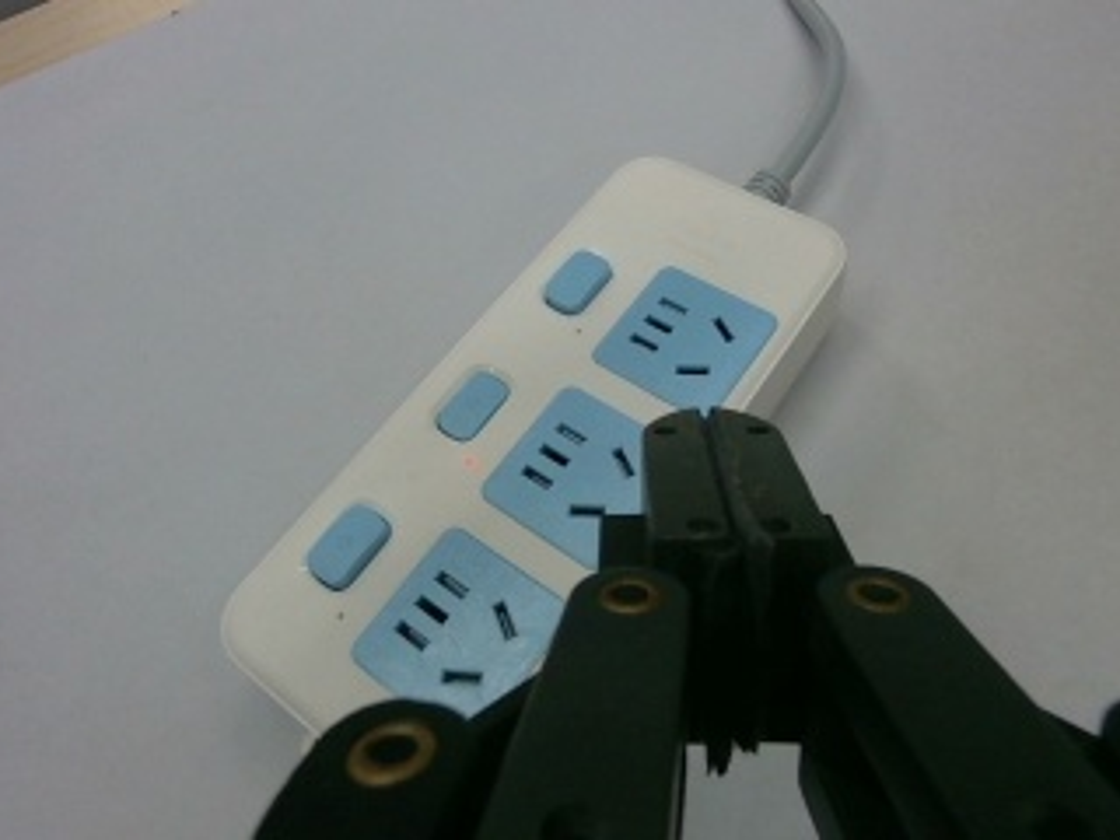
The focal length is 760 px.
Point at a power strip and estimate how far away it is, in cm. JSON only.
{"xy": [663, 316], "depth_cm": 19.0}
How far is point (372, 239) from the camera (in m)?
0.253
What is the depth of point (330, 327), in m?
0.237
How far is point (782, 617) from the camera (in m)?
0.079
